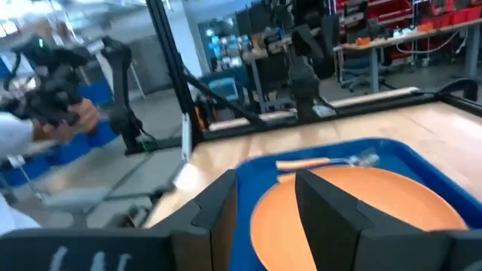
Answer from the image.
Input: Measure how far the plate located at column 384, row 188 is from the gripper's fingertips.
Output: Around 31.7 centimeters.
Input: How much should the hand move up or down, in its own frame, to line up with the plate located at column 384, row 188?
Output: 13.9 centimeters down.
